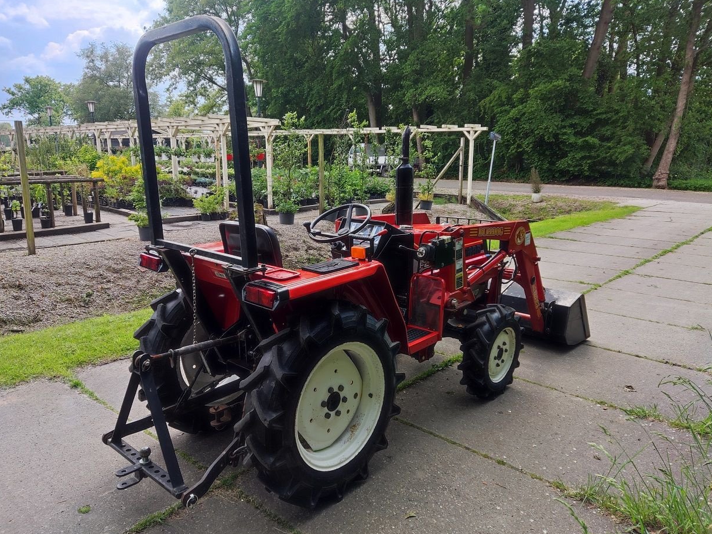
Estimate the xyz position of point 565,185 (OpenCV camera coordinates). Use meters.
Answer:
(10.06, -3.88, 24.45)

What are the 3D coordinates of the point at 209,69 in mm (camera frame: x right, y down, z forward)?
(-10944, -14755, 38120)

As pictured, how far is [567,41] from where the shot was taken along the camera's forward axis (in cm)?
2541

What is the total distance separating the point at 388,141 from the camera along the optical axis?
14.2 meters

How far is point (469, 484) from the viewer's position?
2.55m

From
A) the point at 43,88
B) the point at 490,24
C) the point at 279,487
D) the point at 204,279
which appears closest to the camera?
the point at 279,487

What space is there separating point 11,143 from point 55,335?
27638 mm

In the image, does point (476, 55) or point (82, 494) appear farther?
point (476, 55)

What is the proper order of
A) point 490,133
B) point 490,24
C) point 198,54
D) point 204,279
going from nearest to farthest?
point 204,279 → point 490,133 → point 490,24 → point 198,54

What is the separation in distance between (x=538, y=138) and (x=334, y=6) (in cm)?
1589

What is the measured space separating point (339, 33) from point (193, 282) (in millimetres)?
33716

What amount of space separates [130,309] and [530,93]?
2556cm

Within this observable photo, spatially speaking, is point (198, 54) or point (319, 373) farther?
point (198, 54)

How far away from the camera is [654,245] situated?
934 centimetres

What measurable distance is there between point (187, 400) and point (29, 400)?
1.43 meters

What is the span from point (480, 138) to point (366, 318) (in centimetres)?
2968

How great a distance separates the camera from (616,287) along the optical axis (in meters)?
6.52

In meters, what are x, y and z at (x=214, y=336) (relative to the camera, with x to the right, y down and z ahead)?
(-0.77, 0.38, 2.77)

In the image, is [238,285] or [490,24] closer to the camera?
[238,285]

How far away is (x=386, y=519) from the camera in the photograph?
2290 millimetres

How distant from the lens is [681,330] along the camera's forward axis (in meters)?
4.92

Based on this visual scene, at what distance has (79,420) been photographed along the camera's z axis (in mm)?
3105

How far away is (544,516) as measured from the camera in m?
2.33
